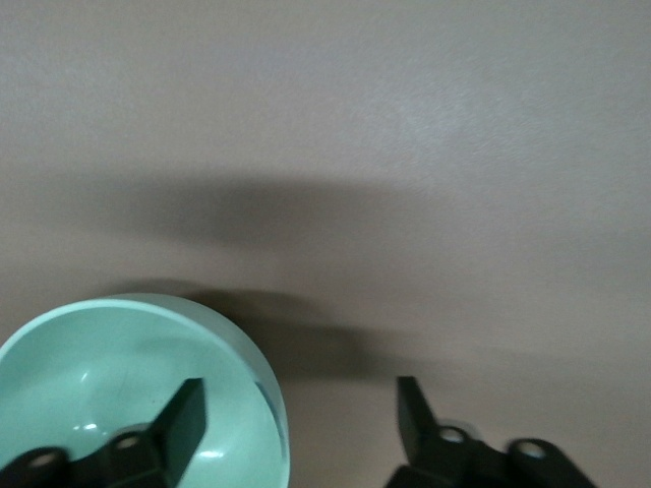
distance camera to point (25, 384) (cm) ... 18
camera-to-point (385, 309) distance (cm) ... 20
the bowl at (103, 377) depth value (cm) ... 21
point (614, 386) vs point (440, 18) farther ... point (614, 386)
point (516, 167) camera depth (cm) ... 18
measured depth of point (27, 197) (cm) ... 20
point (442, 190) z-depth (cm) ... 19
